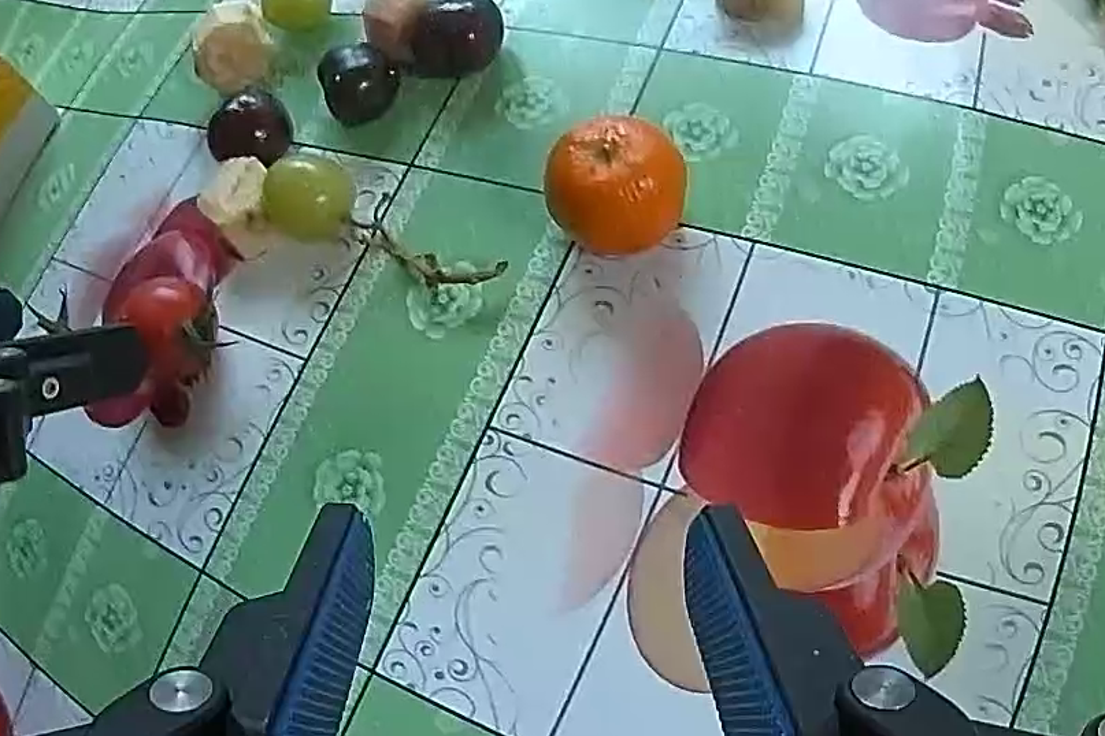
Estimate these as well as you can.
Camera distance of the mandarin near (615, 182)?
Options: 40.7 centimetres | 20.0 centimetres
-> 20.0 centimetres
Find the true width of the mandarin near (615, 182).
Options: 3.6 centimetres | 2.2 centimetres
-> 3.6 centimetres
